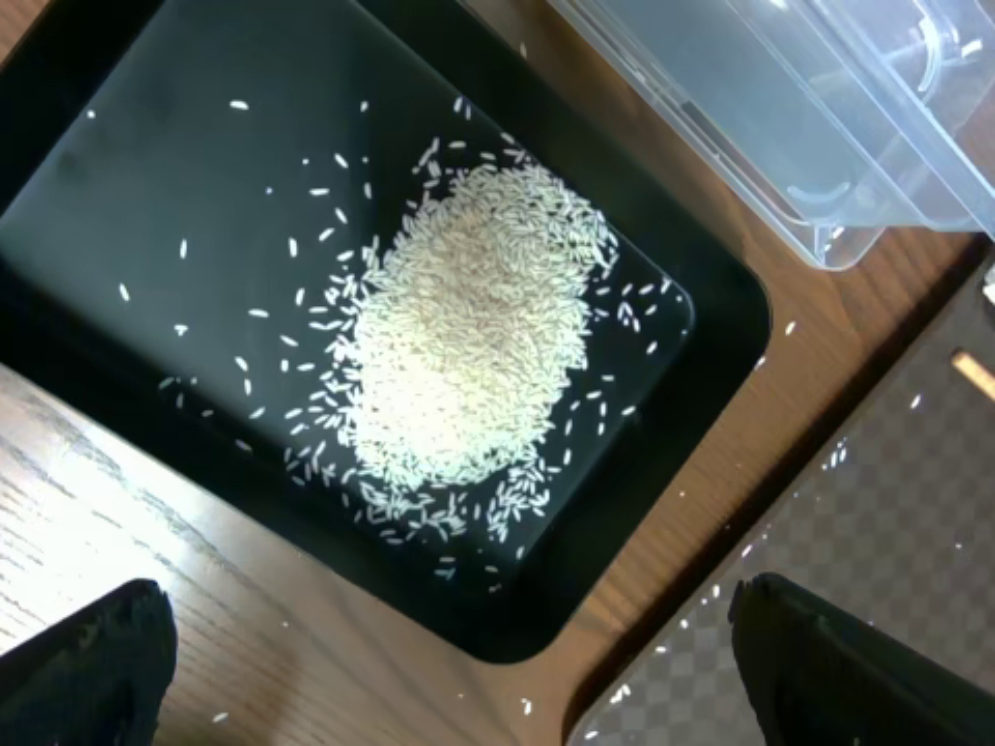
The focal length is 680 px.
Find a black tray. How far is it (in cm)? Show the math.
Position in the image: (100, 162)
Endpoints: (15, 50), (680, 465)
Size in the image = √((680 - 15)² + (465 - 50)²) = 784 px
Real size ≈ 27.5 cm
Depth = focal length × real size / size in the image = 680 × 27.5 / 784 = 23.9 cm
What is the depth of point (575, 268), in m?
0.290
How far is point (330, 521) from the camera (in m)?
0.280
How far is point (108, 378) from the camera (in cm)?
25.5
